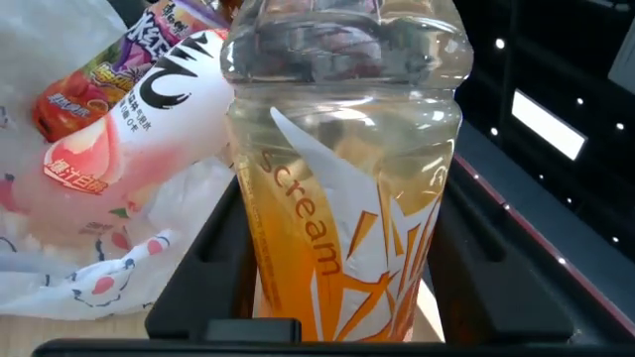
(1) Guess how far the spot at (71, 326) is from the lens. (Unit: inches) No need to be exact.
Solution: 7
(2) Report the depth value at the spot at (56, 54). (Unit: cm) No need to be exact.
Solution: 27
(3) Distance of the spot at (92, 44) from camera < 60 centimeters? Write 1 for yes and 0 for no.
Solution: 1
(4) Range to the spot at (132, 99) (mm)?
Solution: 190
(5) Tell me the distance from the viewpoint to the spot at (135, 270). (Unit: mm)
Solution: 196
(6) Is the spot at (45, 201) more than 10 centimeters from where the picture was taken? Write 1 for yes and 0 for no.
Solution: 1
